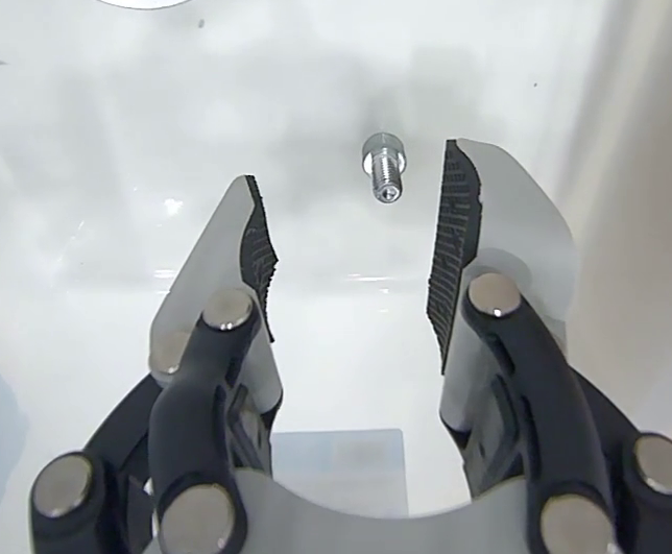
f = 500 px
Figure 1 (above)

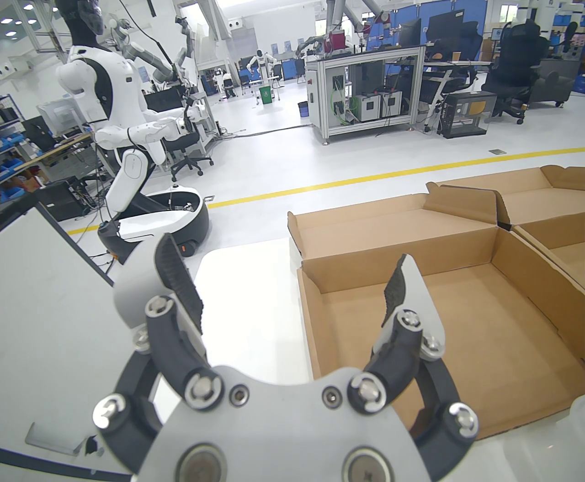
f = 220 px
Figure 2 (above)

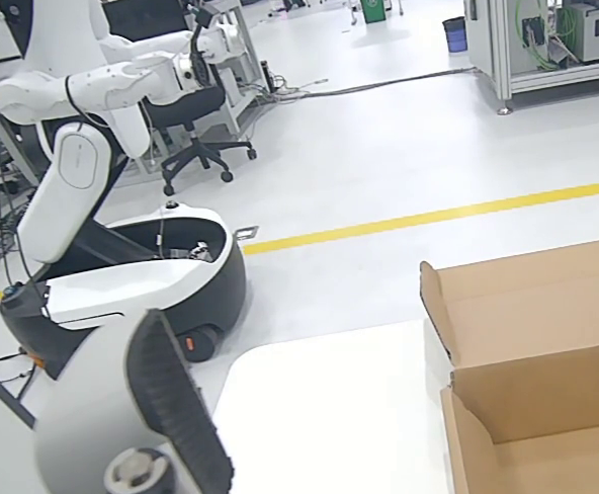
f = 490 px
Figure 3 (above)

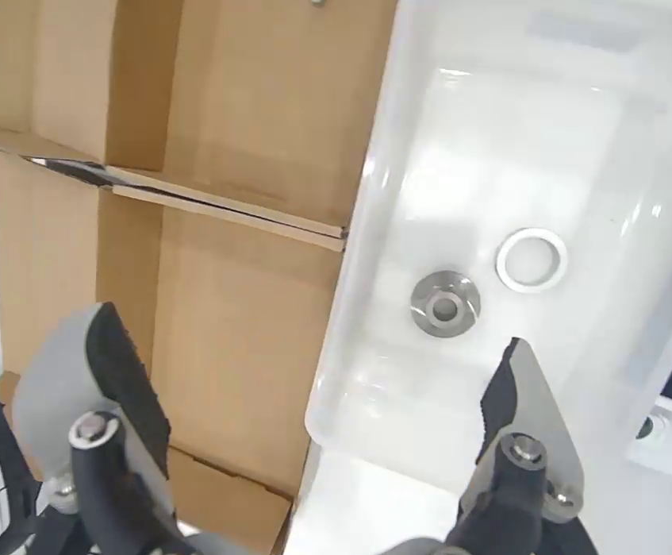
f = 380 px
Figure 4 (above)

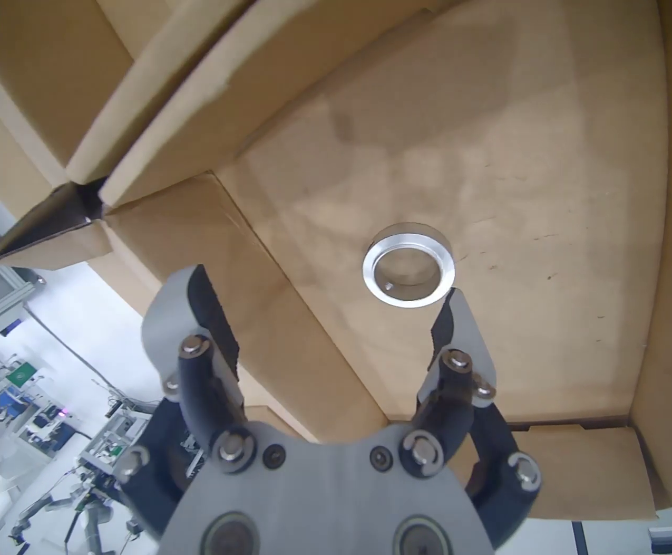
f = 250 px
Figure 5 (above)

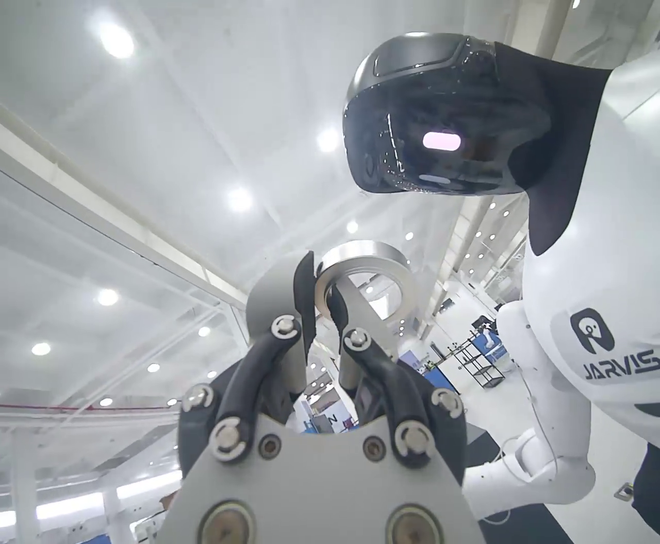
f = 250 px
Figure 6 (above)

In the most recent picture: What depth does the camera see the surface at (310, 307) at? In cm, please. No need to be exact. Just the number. 12
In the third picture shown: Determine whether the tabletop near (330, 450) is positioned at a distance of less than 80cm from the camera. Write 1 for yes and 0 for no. 1
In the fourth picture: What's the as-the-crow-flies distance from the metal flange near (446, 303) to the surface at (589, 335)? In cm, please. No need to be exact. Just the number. 12
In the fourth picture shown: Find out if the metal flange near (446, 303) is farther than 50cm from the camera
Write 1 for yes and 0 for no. 0
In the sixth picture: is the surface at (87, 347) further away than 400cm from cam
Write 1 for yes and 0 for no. 1
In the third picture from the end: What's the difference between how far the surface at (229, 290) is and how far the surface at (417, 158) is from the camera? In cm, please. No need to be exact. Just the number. 6
